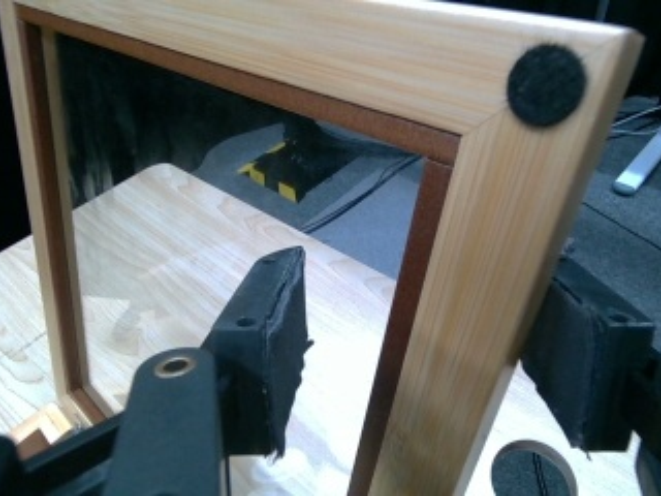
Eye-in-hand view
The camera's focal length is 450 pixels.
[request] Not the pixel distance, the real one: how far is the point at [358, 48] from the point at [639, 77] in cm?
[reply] 202.3
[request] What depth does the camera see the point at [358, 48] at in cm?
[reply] 6.6
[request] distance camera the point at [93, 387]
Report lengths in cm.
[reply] 25.9
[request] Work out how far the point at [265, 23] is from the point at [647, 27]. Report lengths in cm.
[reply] 194.5
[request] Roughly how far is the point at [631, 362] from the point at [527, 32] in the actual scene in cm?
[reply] 5.1
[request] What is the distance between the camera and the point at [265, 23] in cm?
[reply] 7.7
